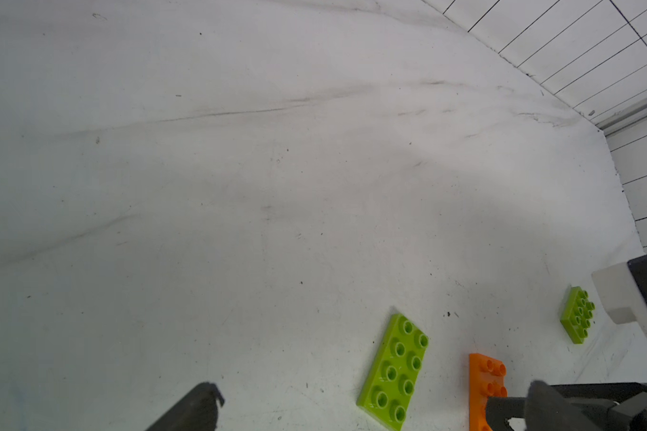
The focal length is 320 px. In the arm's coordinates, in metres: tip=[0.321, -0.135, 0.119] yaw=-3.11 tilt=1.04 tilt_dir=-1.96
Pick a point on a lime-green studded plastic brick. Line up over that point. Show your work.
Lime-green studded plastic brick: at (388, 388)
Where the gripper would land: (247, 385)
Error right in the image ≈ 0.090 m
Error up in the image ≈ -0.004 m
Image right, in the arm's axes = (cos(yaw), sin(yaw)) = (cos(-3.11), sin(-3.11)) = (-1.000, -0.032)
Image up, in the arm's axes = (-sin(yaw), cos(yaw)) = (0.032, -1.000)
Move = error right × image right + error up × image up = 0.090 × (-1.000, -0.032) + (-0.004) × (0.032, -1.000) = (-0.090, 0.001) m
New position = tip + move = (0.321, -0.135) + (-0.090, 0.001) = (0.231, -0.134) m
Length of the move = √((-0.090)² + 0.001²) = 0.090 m
Lined up to begin with (within 0.02 m)? 0.090 ≥ 0.02, so no
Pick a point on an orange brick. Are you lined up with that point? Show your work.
Orange brick: at (486, 369)
Where the gripper would land: (247, 385)
Error right in the image ≈ 0.191 m
Error up in the image ≈ 0.007 m
Image right, in the arm's axes = (cos(yaw), sin(yaw)) = (cos(-3.11), sin(-3.11)) = (-1.000, -0.032)
Image up, in the arm's axes = (-sin(yaw), cos(yaw)) = (0.032, -1.000)
Move = error right × image right + error up × image up = 0.191 × (-1.000, -0.032) + 0.007 × (0.032, -1.000) = (-0.191, -0.013) m
New position = tip + move = (0.321, -0.135) + (-0.191, -0.013) = (0.130, -0.148) m
Length of the move = √((-0.191)² + (-0.013)²) = 0.191 m
Lined up (within 0.02 m)? 0.191 ≥ 0.02, so no
